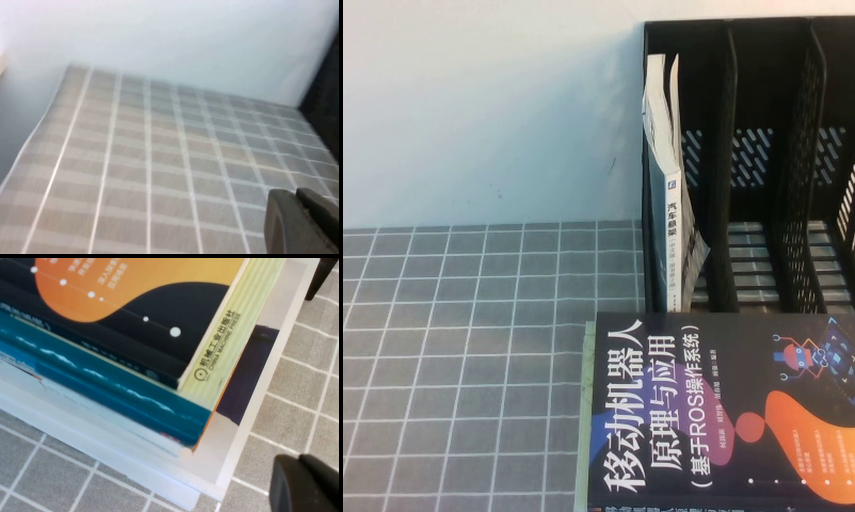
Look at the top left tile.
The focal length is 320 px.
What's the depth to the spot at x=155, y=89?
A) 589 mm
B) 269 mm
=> A
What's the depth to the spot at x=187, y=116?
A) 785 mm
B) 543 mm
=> B
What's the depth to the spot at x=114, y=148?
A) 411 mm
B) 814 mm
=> A
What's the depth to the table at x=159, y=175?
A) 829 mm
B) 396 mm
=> B
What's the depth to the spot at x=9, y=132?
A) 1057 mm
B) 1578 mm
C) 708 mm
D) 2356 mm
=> C
